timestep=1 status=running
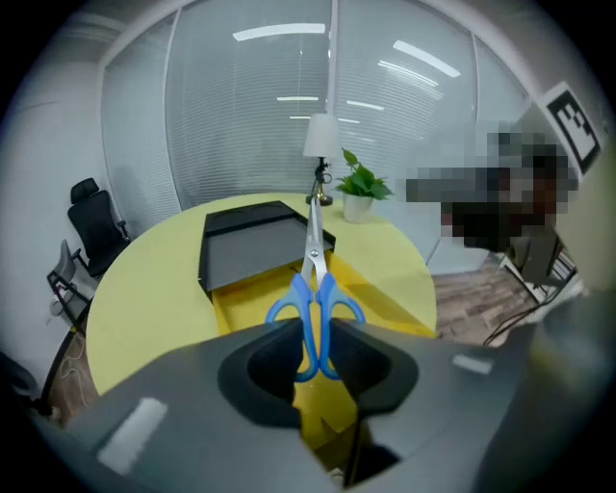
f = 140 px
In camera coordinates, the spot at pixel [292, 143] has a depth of 28.0 inches.
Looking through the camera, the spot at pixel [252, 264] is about 7.8 inches away.
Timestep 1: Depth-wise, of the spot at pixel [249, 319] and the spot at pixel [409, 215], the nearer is the spot at pixel [249, 319].
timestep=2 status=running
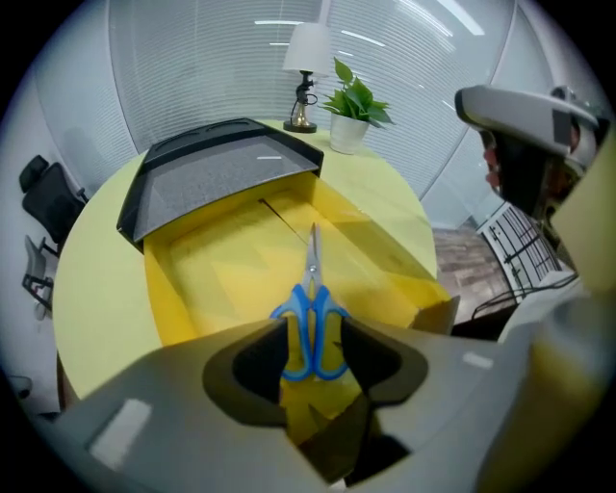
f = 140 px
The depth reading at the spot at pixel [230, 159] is 5.9 inches.
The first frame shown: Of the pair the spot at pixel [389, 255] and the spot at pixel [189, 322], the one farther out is the spot at pixel [389, 255].
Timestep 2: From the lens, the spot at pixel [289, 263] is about 5.8 inches away.
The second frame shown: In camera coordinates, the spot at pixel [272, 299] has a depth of 4.9 inches.
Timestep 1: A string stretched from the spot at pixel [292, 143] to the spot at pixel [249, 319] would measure 33.8 inches.
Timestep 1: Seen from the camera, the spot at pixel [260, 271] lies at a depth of 7.4 inches.
